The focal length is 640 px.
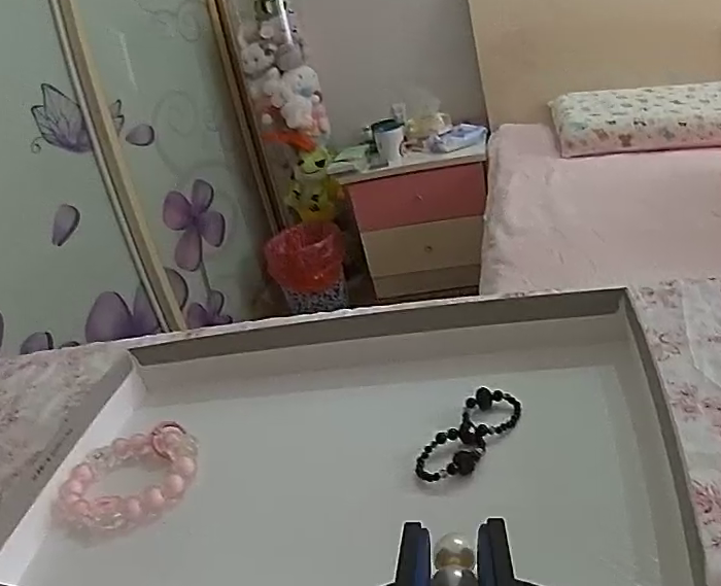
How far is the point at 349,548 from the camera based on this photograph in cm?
25.4

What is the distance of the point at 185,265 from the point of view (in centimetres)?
189.3

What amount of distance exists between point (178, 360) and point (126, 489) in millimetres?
107

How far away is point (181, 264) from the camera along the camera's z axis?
1.870 metres

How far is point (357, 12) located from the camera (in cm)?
212.4

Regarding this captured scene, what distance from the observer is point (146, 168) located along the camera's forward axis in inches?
68.52

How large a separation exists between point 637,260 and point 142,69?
4.813 feet

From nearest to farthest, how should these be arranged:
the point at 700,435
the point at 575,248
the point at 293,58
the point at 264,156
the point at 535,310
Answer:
the point at 700,435 → the point at 535,310 → the point at 575,248 → the point at 293,58 → the point at 264,156

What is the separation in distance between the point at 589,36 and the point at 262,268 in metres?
1.433

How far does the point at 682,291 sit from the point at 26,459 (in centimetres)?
46.4

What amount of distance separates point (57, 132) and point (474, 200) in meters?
1.240

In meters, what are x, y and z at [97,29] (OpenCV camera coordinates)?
(-0.739, -0.738, 1.546)

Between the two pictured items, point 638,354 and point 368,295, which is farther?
point 368,295

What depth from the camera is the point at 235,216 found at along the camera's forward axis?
222.4 centimetres

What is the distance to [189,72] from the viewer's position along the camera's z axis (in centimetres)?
200.4

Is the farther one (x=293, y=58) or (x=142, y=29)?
(x=293, y=58)

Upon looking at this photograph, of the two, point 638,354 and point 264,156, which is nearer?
point 638,354

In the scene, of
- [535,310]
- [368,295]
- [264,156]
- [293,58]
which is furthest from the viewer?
[264,156]

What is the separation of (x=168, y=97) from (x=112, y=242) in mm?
546

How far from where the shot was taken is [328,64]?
2231 mm

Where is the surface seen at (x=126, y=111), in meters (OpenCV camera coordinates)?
(-0.665, -0.519, 1.661)

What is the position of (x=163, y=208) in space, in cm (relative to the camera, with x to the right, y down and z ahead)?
(-58.1, -25.7, 180.1)

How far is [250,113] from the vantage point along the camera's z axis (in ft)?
7.771
